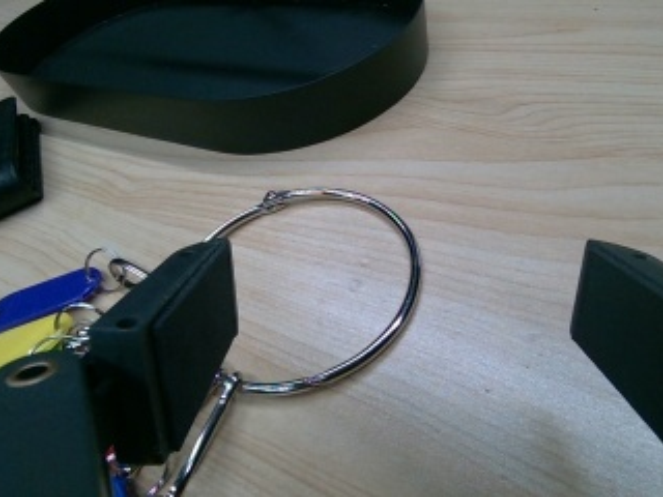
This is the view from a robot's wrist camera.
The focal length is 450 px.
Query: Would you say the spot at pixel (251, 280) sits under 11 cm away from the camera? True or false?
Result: False.
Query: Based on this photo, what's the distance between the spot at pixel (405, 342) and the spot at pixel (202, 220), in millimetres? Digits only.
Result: 105
